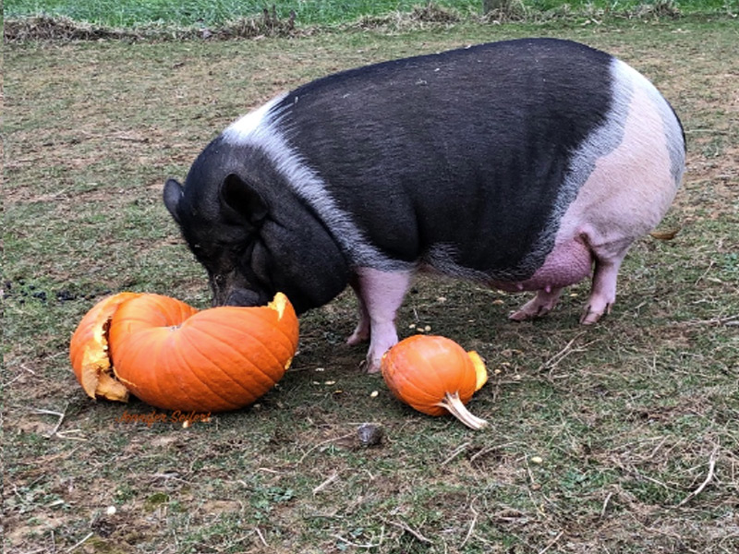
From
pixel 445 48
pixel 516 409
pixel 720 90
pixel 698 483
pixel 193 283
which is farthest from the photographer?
pixel 445 48

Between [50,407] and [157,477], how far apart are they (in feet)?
2.46

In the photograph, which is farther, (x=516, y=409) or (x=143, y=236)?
(x=143, y=236)

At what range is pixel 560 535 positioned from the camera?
271 centimetres

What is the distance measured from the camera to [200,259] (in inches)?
150

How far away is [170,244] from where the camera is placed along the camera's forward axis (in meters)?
5.36

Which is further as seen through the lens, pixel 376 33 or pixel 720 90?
pixel 376 33

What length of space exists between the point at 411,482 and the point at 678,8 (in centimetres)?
958

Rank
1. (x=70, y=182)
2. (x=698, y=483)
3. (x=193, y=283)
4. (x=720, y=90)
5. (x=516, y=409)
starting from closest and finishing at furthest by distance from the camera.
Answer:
(x=698, y=483) → (x=516, y=409) → (x=193, y=283) → (x=70, y=182) → (x=720, y=90)

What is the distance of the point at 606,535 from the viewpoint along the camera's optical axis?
270cm

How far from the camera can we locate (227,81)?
9.07 metres

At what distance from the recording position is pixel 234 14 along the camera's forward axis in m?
11.5

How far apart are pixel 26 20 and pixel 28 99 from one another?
8.95 feet

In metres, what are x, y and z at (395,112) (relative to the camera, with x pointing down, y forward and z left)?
(-0.63, 3.71, -0.10)

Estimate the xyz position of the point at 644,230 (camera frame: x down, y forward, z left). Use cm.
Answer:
(-19, 403, -114)

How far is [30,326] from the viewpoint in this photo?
435 cm

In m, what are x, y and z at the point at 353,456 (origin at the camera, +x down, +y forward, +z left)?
(0.59, 3.19, 0.05)

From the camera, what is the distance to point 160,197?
6.13 m

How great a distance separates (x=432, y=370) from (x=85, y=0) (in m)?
9.90

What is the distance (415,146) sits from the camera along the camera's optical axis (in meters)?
3.68

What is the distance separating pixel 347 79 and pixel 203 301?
1.39m

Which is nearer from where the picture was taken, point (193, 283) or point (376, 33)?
point (193, 283)

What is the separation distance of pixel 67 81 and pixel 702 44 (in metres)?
6.19
